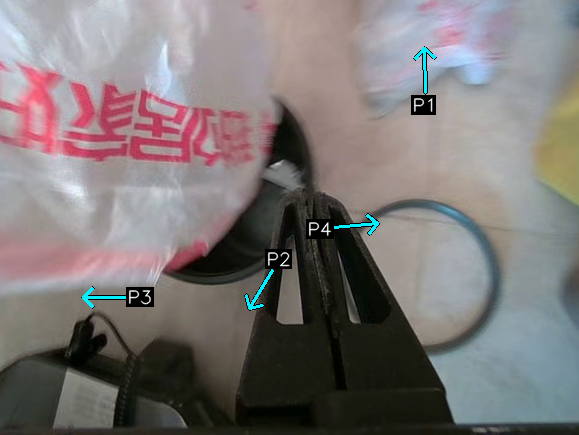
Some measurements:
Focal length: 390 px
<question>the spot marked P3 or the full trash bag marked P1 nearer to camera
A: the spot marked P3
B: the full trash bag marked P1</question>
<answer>B</answer>
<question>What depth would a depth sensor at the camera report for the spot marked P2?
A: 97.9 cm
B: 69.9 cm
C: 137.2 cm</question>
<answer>B</answer>
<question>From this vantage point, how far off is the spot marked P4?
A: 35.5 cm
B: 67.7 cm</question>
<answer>B</answer>
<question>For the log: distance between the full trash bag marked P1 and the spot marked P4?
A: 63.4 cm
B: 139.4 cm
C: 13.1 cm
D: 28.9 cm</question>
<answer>D</answer>
